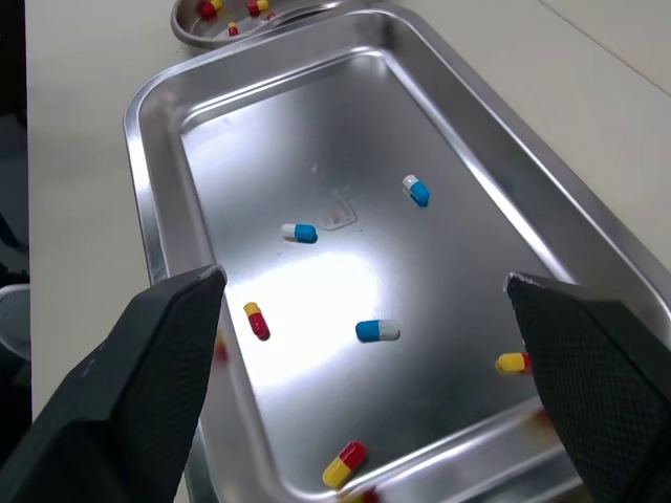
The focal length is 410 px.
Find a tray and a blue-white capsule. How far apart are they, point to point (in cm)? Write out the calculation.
Tray: at (301, 123), depth ≈ 28.4 cm
Blue-white capsule: at (373, 330), depth ≈ 20.0 cm
Gap across the image ≈ 13.5 cm
Depth gap = 28.4 − 20.0 = 8.4 cm
Straight-line distance = √(gap across the image² + depth gap²) = √(13.5² + 8.4²) = 15.9 cm
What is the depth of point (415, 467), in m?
0.170
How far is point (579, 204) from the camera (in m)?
0.191
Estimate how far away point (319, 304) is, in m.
0.210
